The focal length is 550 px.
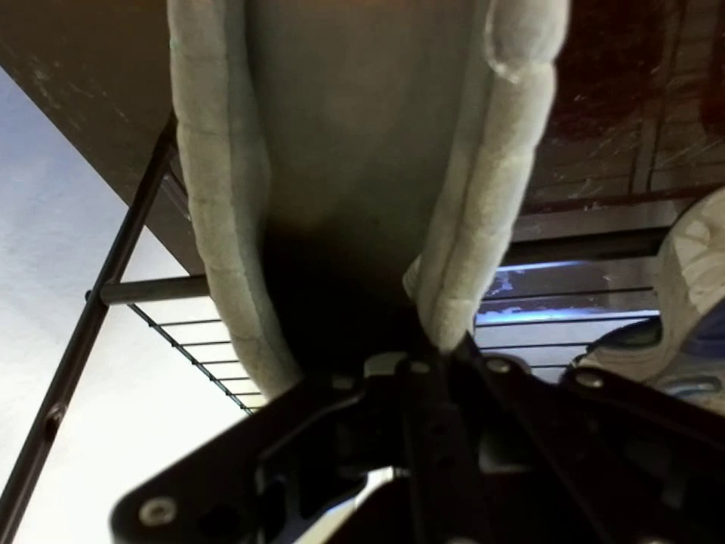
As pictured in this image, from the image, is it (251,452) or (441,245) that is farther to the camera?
(441,245)

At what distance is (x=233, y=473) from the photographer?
91 mm

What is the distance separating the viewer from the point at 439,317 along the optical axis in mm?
142

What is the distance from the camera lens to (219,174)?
12.3 centimetres

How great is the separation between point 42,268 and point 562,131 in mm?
645

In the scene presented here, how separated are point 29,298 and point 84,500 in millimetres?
299

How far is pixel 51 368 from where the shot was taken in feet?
2.34

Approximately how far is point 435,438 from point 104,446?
84.0 cm

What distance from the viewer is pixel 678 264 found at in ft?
0.81

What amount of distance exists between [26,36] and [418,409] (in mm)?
396

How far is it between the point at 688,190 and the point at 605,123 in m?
0.10

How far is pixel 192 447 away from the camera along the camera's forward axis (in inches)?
40.16

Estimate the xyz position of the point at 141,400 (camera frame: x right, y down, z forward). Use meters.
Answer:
(-0.361, 0.209, 0.884)

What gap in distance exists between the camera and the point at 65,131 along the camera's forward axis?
17.07 inches

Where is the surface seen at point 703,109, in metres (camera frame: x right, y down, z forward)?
(0.222, -0.106, 0.378)

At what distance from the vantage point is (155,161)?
1.392 feet

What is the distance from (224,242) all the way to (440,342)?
0.197 feet

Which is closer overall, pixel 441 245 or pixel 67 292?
pixel 441 245

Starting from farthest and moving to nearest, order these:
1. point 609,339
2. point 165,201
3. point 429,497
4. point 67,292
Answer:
point 67,292
point 165,201
point 609,339
point 429,497

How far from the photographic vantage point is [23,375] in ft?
2.20

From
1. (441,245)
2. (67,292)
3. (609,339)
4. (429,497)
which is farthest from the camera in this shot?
(67,292)

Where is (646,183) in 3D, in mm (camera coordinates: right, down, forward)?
(216, -67, 436)

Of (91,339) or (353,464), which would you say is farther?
(91,339)
